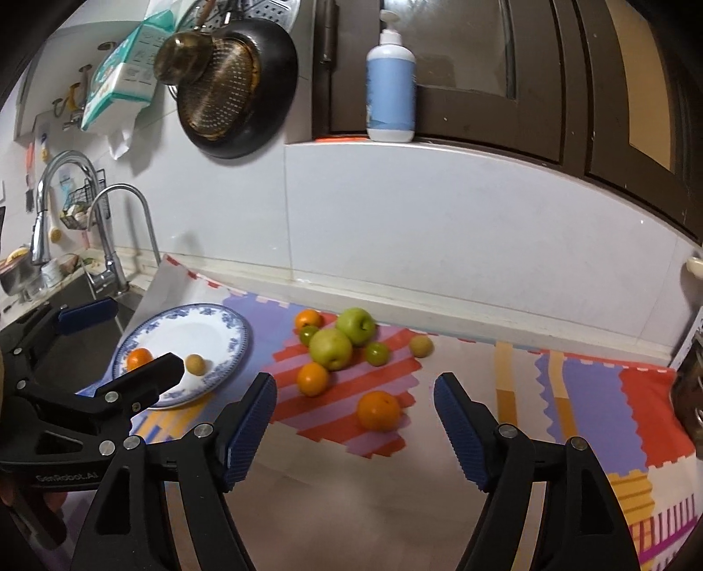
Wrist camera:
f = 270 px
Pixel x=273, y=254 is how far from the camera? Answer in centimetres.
Pixel x=273, y=254 sits about 40.4 centimetres away.
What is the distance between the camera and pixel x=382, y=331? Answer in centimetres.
The camera is 36.8 centimetres from pixel x=382, y=331.
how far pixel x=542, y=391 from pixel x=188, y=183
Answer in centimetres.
Around 63.9 centimetres.
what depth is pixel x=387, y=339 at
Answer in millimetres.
359 millimetres, roughly.
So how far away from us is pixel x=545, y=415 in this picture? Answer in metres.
0.239 metres or so.
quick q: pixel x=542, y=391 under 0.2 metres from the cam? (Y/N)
N
